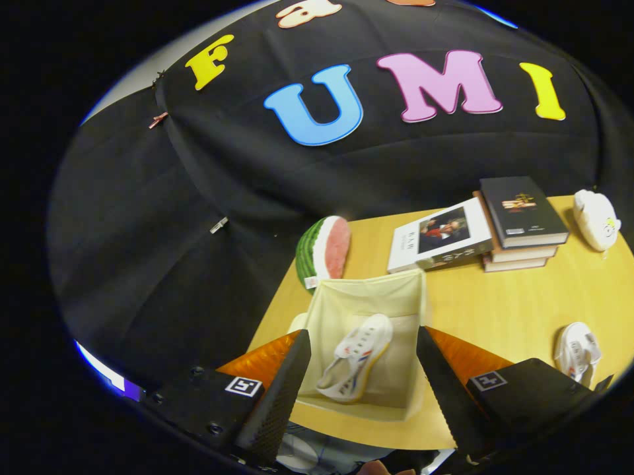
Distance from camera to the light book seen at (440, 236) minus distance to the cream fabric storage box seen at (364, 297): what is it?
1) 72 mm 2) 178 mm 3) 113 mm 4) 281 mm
1
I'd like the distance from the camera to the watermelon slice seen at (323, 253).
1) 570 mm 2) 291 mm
1
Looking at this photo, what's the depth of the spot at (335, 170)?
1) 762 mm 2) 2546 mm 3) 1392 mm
1
